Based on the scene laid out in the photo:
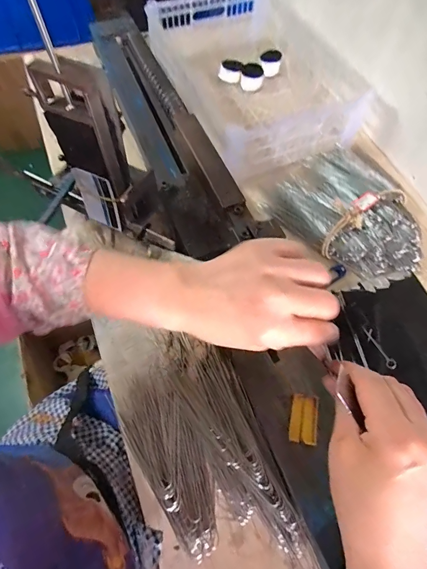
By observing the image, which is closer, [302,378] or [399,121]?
[302,378]

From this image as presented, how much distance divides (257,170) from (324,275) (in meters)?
0.388

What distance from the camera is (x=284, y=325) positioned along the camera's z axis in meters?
0.226

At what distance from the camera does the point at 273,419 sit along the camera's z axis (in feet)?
1.277

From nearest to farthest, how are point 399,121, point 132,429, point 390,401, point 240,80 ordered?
1. point 390,401
2. point 132,429
3. point 399,121
4. point 240,80

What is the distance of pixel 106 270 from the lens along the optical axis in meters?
0.267

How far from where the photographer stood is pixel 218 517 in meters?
0.372

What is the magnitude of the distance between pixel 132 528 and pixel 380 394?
0.996ft

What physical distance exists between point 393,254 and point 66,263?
47.1 centimetres

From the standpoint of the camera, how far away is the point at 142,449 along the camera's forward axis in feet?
1.293

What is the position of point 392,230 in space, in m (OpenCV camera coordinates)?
(0.277, -0.083, 0.510)

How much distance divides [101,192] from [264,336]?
0.944ft

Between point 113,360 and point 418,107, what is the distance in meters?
0.609

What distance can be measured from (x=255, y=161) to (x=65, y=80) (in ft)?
1.097

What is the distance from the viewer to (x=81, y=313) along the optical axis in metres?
0.272

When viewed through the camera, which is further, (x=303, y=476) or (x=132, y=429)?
(x=132, y=429)

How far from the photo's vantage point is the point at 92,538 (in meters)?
0.260

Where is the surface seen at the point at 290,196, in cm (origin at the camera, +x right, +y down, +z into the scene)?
(13.1, -15.0, 56.5)

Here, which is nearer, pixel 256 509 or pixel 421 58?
pixel 256 509

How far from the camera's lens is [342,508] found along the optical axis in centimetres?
21.2

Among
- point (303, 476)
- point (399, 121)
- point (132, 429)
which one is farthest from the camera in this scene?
point (399, 121)

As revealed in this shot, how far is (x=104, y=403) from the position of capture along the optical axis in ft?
1.626

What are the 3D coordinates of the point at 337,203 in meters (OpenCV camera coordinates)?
(0.199, -0.129, 0.530)
